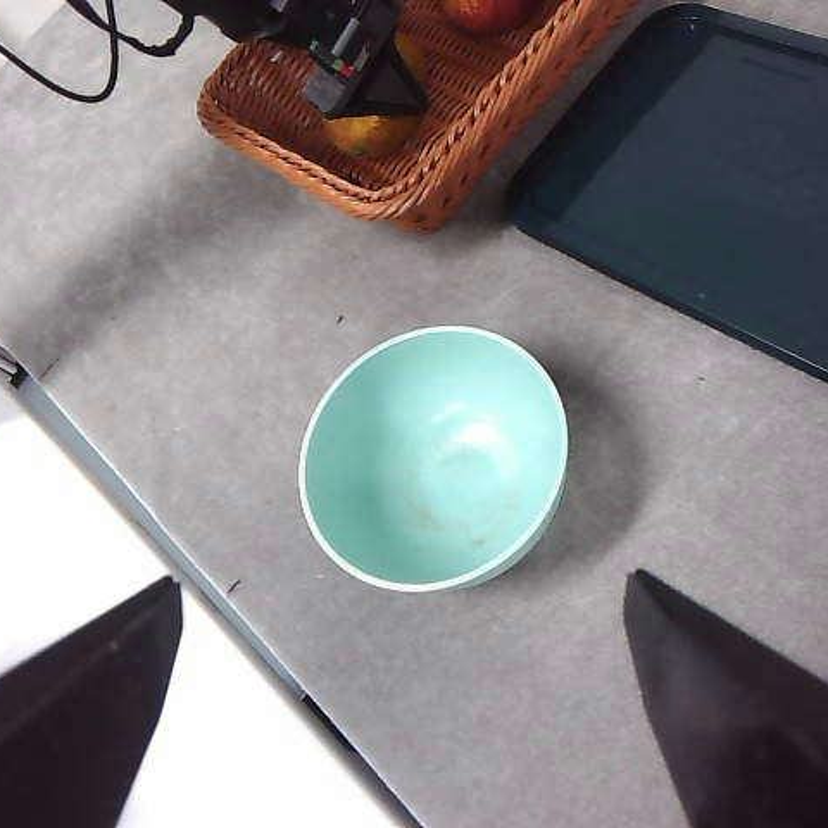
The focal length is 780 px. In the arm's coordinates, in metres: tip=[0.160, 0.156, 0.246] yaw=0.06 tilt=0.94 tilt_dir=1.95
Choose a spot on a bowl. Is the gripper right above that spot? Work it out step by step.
Bowl: pixel (433, 456)
Spot straight below the gripper: (625, 749)
Error right in the image: about -0.072 m
Error up in the image: about 0.132 m
Image right, in the arm's axes = (cos(yaw), sin(yaw)) = (cos(0.06), sin(0.06)) = (0.998, 0.060)
Image up, in the arm's axes = (-sin(yaw), cos(yaw)) = (-0.060, 0.998)
Move = error right * image right + error up * image up = -0.072 * (0.998, 0.060) + 0.132 * (-0.060, 0.998) = (-0.080, 0.127) m
Goal = tip + move = (0.160, 0.156) + (-0.080, 0.127) = (0.080, 0.283) m
Distance to move = sqrt((-0.080)^2 + 0.127^2) = 0.150 m
Lined up (within 0.02 m)? 0.150 >= 0.02, so no
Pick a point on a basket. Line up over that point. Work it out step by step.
Basket: pixel (445, 169)
Spot straight below the gripper: (625, 749)
Error right in the image: about -0.043 m
Error up in the image: about 0.256 m
Image right, in the arm's axes = (cos(yaw), sin(yaw)) = (cos(0.06), sin(0.06)) = (0.998, 0.060)
Image up, in the arm's axes = (-sin(yaw), cos(yaw)) = (-0.060, 0.998)
Move = error right * image right + error up * image up = -0.043 * (0.998, 0.060) + 0.256 * (-0.060, 0.998) = (-0.058, 0.253) m
Goal = tip + move = (0.160, 0.156) + (-0.058, 0.253) = (0.102, 0.409) m
Distance to move = sqrt((-0.058)^2 + 0.253^2) = 0.260 m
Lined up to begin with (within 0.02 m)? 0.260 >= 0.02, so no
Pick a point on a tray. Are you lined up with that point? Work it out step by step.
Tray: pixel (770, 192)
Spot straight below the gripper: (625, 749)
Error right in the image: about 0.101 m
Error up in the image: about 0.242 m
Image right, in the arm's axes = (cos(yaw), sin(yaw)) = (cos(0.06), sin(0.06)) = (0.998, 0.060)
Image up, in the arm's axes = (-sin(yaw), cos(yaw)) = (-0.060, 0.998)
Move = error right * image right + error up * image up = 0.101 * (0.998, 0.060) + 0.242 * (-0.060, 0.998) = (0.086, 0.248) m
Goal = tip + move = (0.160, 0.156) + (0.086, 0.248) = (0.246, 0.404) m
Distance to move = sqrt(0.086^2 + 0.248^2) = 0.262 m
Lined up (within 0.02 m)? 0.262 >= 0.02, so no
